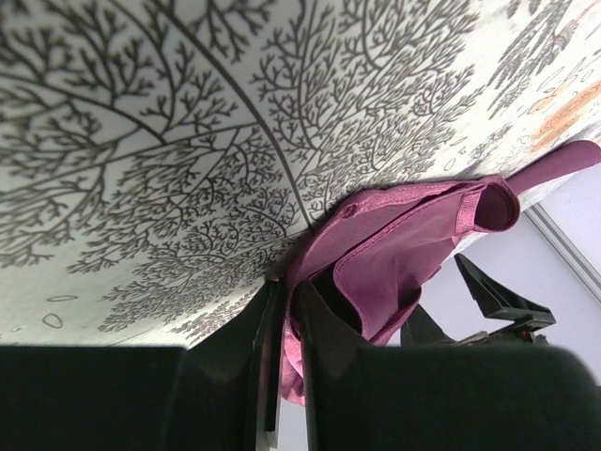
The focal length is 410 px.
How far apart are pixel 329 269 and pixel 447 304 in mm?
834

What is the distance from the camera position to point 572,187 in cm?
78.8

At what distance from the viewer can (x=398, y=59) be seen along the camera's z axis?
2.57 inches

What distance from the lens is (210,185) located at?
0.07 meters

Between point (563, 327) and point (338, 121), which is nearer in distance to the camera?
point (338, 121)

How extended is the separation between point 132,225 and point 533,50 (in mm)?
96

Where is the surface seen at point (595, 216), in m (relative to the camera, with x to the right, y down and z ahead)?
(0.563, -0.017, 0.773)

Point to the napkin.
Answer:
(400, 244)

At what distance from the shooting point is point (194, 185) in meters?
0.06

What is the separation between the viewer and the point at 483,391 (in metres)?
0.03

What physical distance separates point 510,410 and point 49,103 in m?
0.05

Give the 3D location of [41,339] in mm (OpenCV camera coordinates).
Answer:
(-53, 23, 81)

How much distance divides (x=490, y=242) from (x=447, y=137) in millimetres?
911

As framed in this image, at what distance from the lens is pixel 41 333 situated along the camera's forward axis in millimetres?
79

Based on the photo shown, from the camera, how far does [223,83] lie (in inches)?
1.89

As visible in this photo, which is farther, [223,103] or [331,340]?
[331,340]

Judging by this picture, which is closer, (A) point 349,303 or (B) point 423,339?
(A) point 349,303

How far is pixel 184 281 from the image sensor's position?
0.10 m
